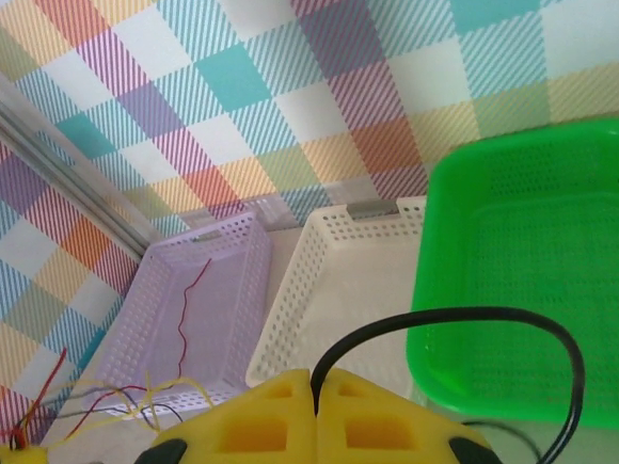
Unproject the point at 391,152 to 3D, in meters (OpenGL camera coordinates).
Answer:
(0.125, 0.122, -0.642)

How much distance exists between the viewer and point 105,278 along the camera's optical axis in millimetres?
928

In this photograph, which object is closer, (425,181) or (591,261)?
(591,261)

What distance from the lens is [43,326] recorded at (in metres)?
0.80

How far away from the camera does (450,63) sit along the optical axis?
1.709 feet

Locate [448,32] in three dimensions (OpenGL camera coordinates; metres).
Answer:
(0.165, 0.236, -0.495)

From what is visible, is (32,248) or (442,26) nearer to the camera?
(442,26)

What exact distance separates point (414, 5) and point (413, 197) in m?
0.24

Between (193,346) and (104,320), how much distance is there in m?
0.33

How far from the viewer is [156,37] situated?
589 millimetres

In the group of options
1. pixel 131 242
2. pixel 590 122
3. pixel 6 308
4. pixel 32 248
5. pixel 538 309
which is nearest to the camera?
pixel 538 309

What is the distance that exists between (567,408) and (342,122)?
450mm

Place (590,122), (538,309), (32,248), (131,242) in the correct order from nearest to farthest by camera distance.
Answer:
1. (538,309)
2. (590,122)
3. (32,248)
4. (131,242)

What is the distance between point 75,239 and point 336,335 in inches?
24.32

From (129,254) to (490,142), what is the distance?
814 millimetres

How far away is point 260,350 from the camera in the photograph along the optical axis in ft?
1.76

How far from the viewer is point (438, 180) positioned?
57.2 centimetres

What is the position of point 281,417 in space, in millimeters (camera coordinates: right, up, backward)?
(-5, -32, -71)

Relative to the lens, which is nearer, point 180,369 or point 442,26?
point 442,26

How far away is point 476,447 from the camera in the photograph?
61mm

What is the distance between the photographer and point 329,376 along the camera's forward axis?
85 millimetres

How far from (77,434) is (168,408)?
214mm

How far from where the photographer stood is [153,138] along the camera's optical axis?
0.74 m
